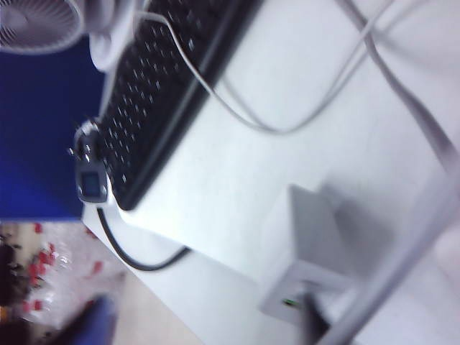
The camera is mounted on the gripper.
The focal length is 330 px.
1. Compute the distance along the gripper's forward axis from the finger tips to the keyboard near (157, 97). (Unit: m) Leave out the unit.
0.277
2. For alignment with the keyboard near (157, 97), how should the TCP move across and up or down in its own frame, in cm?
left 7.9, down 3.4
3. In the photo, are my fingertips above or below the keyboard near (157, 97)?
below
